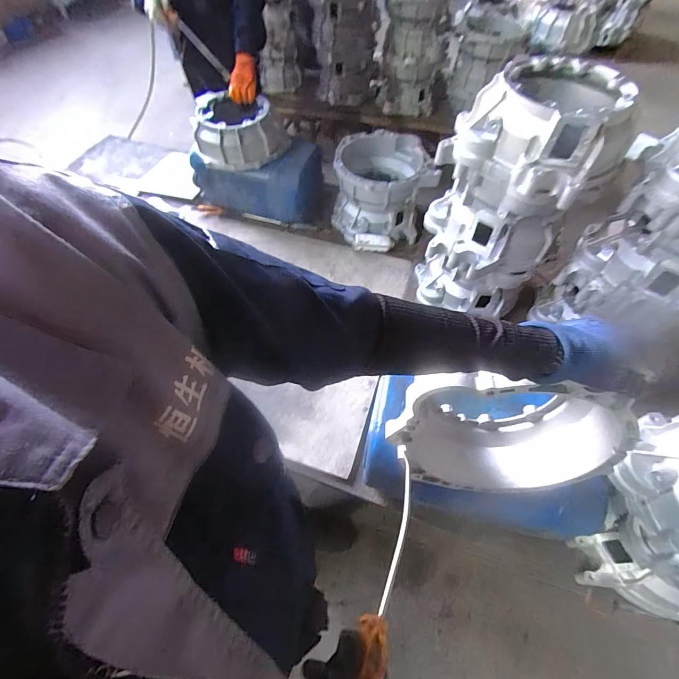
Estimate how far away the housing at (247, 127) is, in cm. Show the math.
Edge pixels: (193, 136), (290, 136)
Actual size ~ 34.4 cm
Size in the image = 290 - 193 = 97 px
Focal length ~ 350 px
Depth = focal length * actual size / size in the image = 350 * 34.4 / 97 = 124.1 cm
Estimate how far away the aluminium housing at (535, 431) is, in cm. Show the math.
Edge pixels: (385, 425), (635, 442)
Actual size ~ 39.4 cm
Size in the image = sqrt((635 - 385)**2 + (442 - 425)**2) = 251 px
Depth = focal length * actual size / size in the image = 350 * 39.4 / 251 = 54.9 cm
